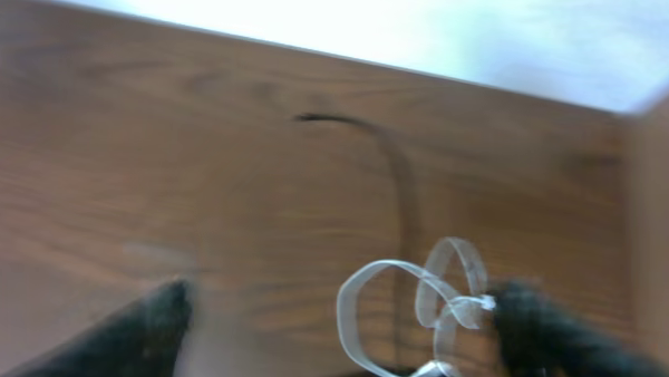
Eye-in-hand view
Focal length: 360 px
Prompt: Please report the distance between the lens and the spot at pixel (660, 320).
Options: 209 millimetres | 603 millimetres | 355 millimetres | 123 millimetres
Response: 355 millimetres

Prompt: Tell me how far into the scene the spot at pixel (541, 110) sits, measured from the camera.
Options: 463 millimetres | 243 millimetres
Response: 463 millimetres

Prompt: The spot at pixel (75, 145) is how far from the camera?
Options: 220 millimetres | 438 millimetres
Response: 438 millimetres

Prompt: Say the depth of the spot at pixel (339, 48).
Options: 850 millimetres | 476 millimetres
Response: 476 millimetres

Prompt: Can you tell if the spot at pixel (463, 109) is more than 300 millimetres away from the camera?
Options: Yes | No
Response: Yes

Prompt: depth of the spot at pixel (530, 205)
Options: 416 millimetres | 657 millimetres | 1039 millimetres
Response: 416 millimetres

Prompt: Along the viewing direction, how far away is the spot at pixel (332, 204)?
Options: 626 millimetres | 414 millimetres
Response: 414 millimetres

